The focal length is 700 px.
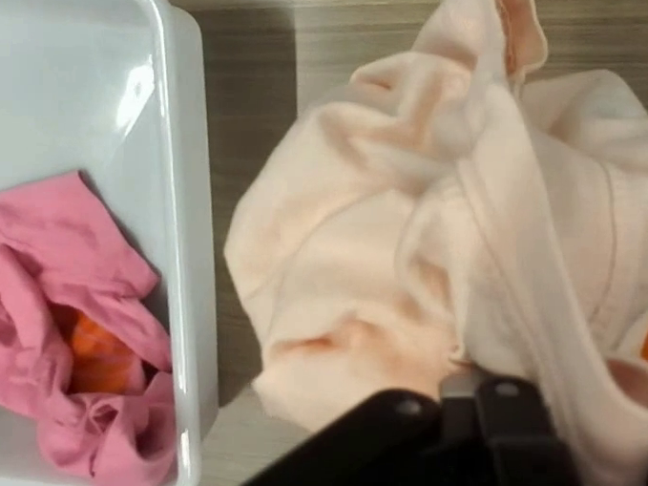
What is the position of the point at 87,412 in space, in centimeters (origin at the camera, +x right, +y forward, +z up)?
(-16.7, 52.2, -12.2)

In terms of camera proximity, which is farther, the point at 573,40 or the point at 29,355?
the point at 29,355

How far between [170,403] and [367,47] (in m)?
0.300

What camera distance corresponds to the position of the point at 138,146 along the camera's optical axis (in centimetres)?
54.4

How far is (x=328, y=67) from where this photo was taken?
48.8 centimetres

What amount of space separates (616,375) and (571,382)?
0.011m

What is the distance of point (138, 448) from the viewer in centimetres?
51.8

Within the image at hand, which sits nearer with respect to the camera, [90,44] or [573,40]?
[573,40]

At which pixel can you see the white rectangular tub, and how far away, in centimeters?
(192, 232), 47.7 centimeters

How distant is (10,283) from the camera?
1.891 ft

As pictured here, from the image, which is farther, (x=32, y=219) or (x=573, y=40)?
(x=32, y=219)

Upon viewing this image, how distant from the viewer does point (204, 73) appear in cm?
51.5

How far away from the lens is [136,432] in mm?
516

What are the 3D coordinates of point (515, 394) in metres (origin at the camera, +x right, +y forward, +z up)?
(0.034, 0.122, -0.027)

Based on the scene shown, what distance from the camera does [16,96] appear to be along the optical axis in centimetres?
56.0

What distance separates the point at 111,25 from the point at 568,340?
47.3cm

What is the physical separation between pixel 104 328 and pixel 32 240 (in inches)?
3.38

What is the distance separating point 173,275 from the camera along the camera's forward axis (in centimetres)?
45.7

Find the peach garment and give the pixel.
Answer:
(390,213)
